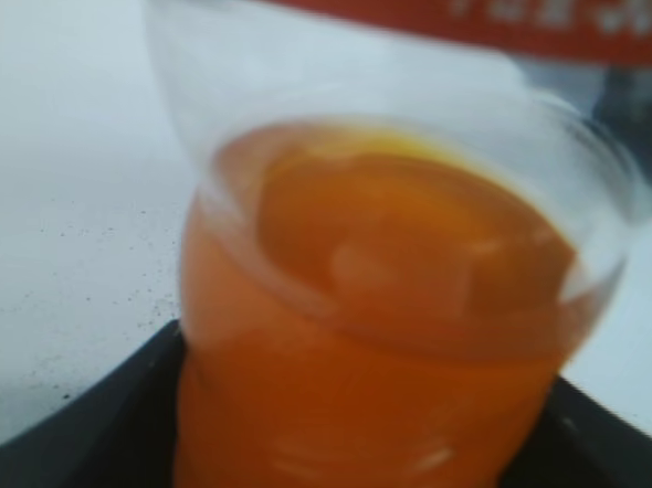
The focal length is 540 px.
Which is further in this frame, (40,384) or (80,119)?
(80,119)

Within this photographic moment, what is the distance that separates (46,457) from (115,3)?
15.59 inches

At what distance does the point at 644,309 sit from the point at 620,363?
3.2cm

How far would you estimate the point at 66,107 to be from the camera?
25.7cm

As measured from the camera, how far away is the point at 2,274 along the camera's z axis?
0.556 feet

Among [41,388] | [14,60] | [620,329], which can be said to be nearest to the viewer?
[41,388]

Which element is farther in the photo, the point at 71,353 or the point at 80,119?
the point at 80,119

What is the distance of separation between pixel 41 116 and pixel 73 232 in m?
0.091

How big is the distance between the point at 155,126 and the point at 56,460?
215mm

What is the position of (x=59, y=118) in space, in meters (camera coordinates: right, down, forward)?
(-0.123, -0.058, 0.249)

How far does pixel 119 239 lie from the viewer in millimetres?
189

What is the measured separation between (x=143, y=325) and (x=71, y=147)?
11.1cm

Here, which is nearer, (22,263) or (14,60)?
(22,263)

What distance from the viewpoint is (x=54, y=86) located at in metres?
0.272

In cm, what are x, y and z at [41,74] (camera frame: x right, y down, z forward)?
(-14.8, -8.8, 28.1)

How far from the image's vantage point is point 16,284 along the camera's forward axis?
0.167 m

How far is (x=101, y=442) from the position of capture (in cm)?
6.5

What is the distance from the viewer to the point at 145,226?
0.196 meters

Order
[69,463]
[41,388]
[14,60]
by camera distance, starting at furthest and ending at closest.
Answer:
[14,60], [41,388], [69,463]

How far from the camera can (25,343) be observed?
15.1 centimetres

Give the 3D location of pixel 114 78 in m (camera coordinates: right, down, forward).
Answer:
(-0.113, -0.088, 0.288)

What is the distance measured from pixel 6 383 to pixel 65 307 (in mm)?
28

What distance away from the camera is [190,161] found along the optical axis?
231mm
